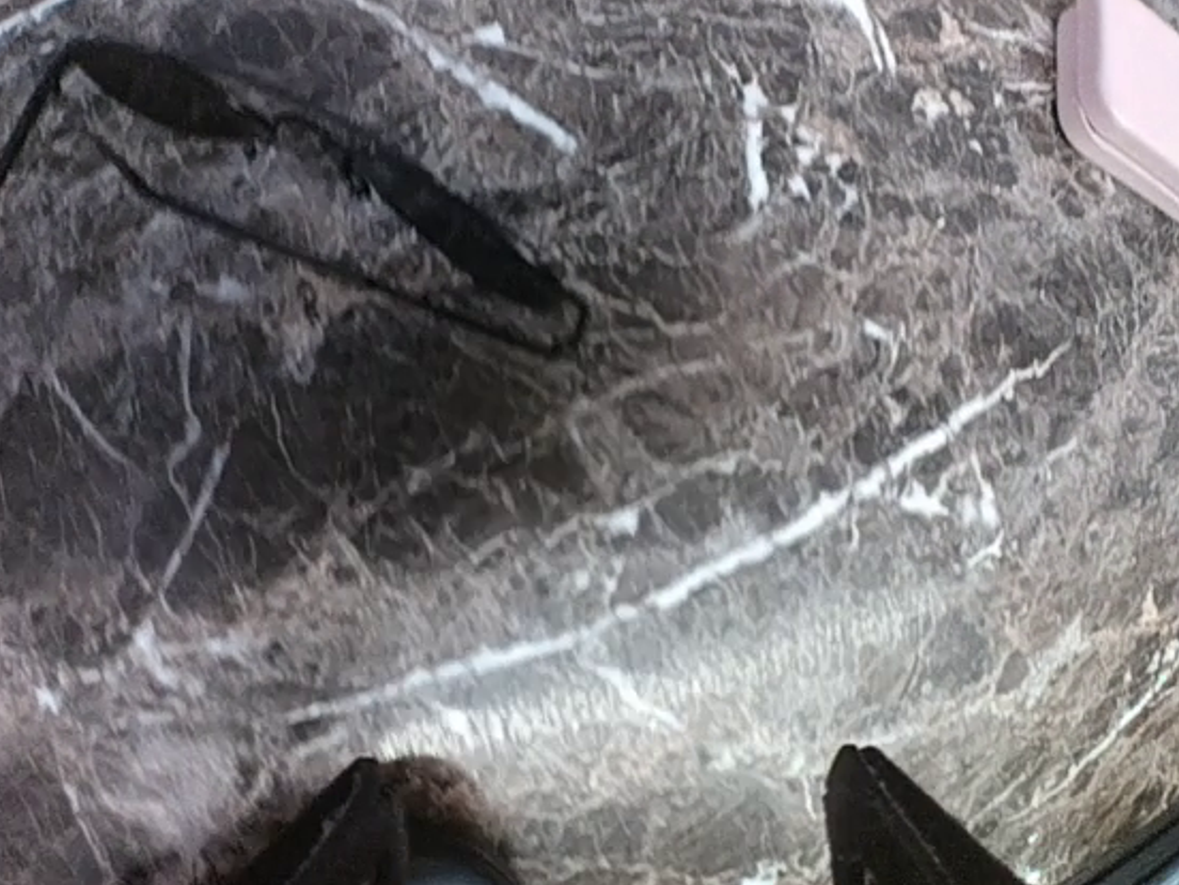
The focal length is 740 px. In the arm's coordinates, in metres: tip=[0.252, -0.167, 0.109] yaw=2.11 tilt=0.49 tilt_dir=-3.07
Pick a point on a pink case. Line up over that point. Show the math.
Pink case: at (1143, 103)
Going straight down, the gripper lands at: (528, 616)
Offset right in the picture ≈ 0.219 m
Offset up in the picture ≈ 0.164 m
Picture right, in the arm's axes = (cos(yaw), sin(yaw)) = (cos(2.11), sin(2.11)) = (-0.513, 0.858)
Picture up, in the arm's axes = (-sin(yaw), cos(yaw)) = (-0.858, -0.513)
Move = offset right × picture right + offset up × picture up = 0.219 × (-0.513, 0.858) + 0.164 × (-0.858, -0.513) = (-0.253, 0.104) m
Target = tip + move = (0.252, -0.167) + (-0.253, 0.104) = (-0.001, -0.063) m
Distance to move = √((-0.253)² + 0.104²) = 0.274 m
Lined up before moving (within 0.02 m)? 0.274 ≥ 0.02, so no
